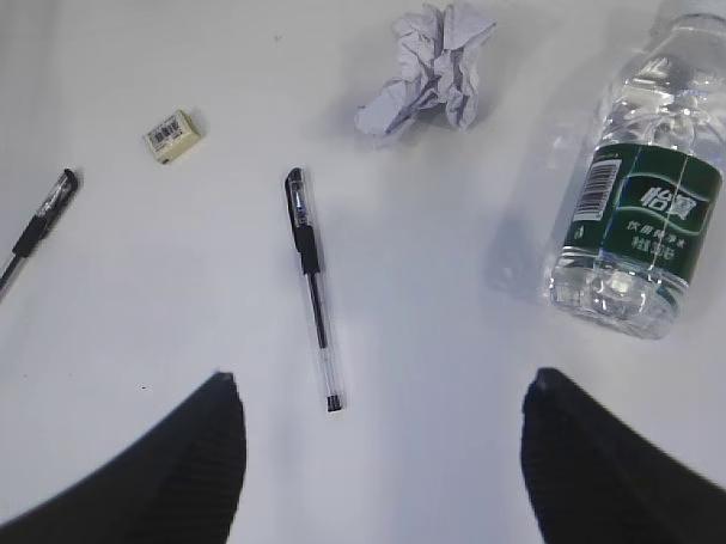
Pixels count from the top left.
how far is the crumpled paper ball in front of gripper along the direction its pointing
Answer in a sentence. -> The axial distance from the jaws to the crumpled paper ball is 0.236 metres.
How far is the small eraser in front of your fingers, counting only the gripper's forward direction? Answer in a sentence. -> The along-axis distance from the fingertips to the small eraser works out to 0.297 metres.
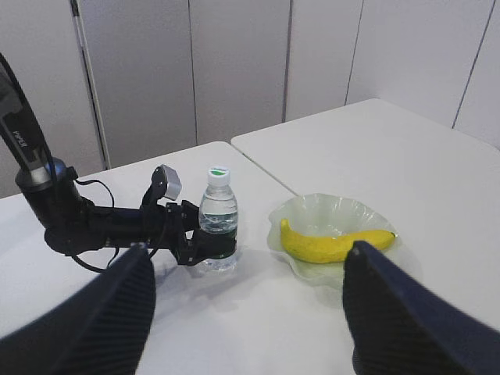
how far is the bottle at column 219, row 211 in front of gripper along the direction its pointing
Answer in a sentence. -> The axial distance from the jaws to the bottle at column 219, row 211 is 0.393 metres.
